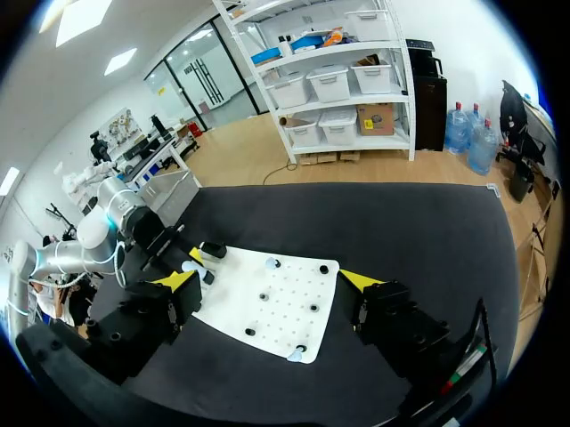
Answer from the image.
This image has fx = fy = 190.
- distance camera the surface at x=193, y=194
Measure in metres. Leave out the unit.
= 0.6
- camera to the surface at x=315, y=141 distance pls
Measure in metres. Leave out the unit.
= 1.6
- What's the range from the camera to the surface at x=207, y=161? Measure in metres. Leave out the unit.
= 2.8
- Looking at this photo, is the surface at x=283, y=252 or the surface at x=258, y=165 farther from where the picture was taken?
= surface at x=258, y=165
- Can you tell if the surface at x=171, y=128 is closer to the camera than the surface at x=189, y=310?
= no
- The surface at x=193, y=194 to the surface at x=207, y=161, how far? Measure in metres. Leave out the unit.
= 2.4
